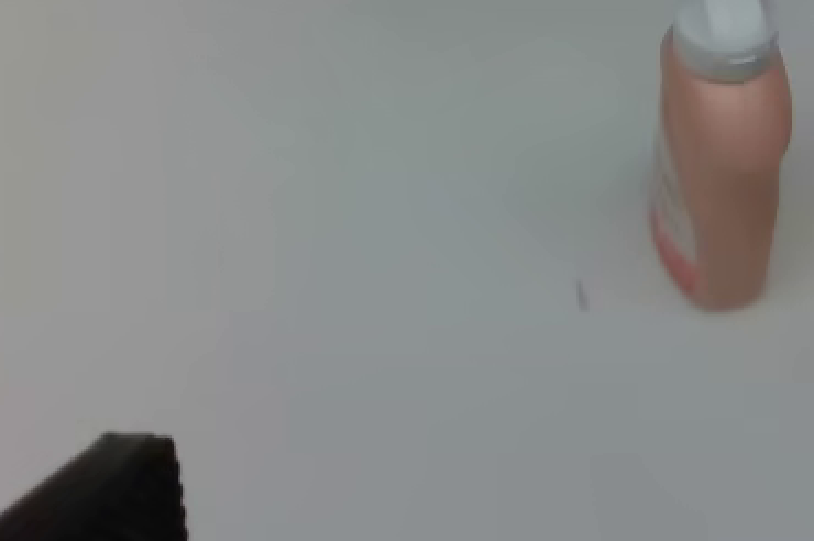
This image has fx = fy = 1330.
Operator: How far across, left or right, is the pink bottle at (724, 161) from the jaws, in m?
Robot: In the left-right direction, the pink bottle at (724, 161) is displaced from the claw by 0.037 m to the right.
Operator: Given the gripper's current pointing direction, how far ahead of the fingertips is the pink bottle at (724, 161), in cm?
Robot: The approach-axis offset between the TCP and the pink bottle at (724, 161) is 22.4 cm.
